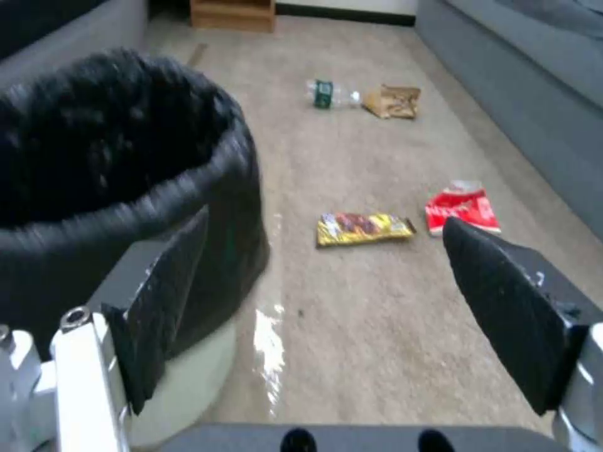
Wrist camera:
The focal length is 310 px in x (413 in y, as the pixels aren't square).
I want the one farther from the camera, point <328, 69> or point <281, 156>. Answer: point <328, 69>
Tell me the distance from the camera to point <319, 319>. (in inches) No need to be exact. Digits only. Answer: 20
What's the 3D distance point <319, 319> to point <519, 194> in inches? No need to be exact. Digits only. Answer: 25
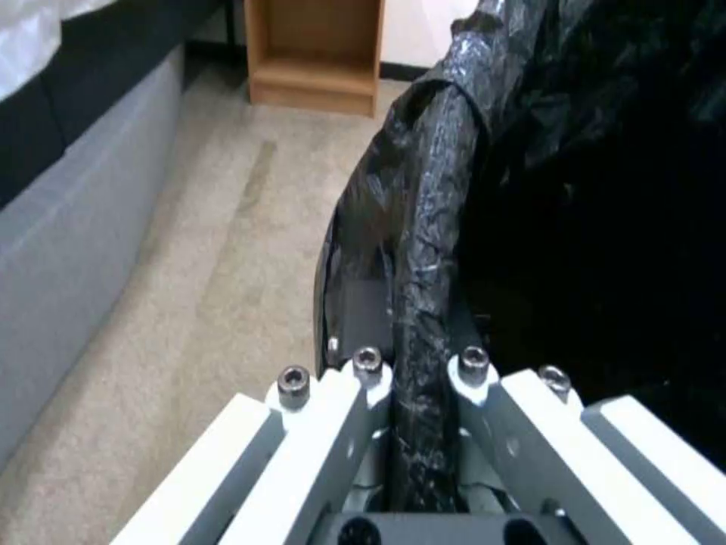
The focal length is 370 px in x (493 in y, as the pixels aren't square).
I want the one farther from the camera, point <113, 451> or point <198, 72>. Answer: point <198, 72>
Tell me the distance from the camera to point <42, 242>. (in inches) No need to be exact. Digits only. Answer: 17
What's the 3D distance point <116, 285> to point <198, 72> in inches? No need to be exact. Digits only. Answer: 34
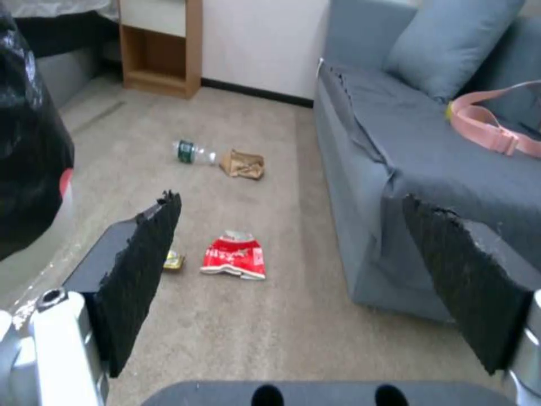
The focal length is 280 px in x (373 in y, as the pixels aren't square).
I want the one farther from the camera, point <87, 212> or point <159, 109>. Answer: point <159, 109>
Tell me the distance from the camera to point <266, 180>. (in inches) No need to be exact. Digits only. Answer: 45
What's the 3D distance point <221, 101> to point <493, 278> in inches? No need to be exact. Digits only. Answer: 72
